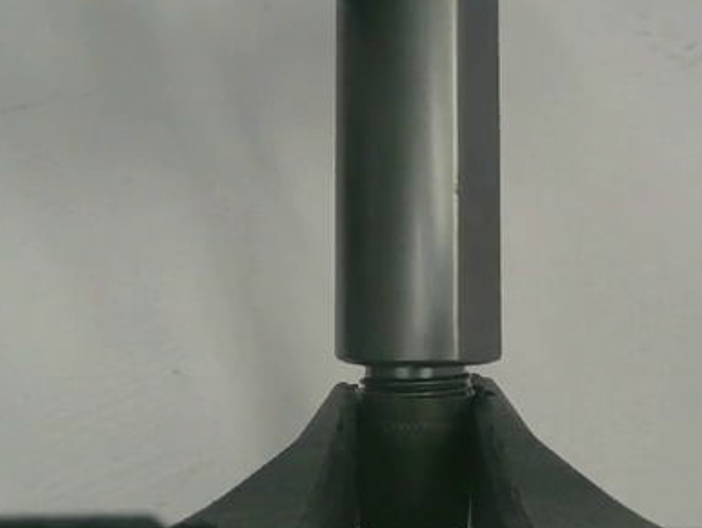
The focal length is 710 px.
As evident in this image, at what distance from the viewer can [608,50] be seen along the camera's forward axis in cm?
42.1

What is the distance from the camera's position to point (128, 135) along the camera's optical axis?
327mm

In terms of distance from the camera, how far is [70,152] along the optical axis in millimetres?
318

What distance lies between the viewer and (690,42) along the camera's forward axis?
44.1 cm

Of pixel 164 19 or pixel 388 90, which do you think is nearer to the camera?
pixel 388 90

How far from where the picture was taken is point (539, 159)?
0.368 metres

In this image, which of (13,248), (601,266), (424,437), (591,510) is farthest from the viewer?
(601,266)

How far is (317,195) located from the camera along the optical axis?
33.1 centimetres

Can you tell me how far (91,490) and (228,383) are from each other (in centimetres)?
6.1

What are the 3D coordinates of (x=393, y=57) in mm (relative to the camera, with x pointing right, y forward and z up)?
(8, 126, 36)

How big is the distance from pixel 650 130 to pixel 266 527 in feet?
1.255

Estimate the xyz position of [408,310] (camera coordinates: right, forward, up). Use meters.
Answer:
(0.010, 0.123, -0.008)

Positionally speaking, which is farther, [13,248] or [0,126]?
[0,126]

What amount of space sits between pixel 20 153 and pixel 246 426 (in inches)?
5.90

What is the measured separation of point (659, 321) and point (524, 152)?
0.365 ft

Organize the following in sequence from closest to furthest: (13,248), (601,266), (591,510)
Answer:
(591,510) < (13,248) < (601,266)

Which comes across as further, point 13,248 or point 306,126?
point 306,126

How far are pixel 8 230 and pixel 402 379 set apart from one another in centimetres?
22.7

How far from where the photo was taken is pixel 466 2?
0.422ft

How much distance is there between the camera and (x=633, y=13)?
0.443 meters

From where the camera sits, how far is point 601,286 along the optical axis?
338 millimetres

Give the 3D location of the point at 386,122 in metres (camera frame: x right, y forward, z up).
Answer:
(0.006, 0.126, 0.025)
